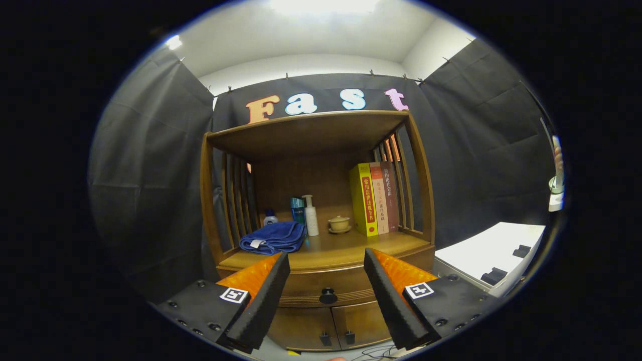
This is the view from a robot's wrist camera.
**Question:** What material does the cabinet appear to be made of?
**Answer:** Brown wood

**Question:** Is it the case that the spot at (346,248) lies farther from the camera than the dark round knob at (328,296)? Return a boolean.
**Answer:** True

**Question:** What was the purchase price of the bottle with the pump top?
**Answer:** Cannot be determined from the photo

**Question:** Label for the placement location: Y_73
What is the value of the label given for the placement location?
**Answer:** The label given for the placement location is Y_73.

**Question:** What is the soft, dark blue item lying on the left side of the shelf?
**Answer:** It is a piece of folded cloth, such as a towel.

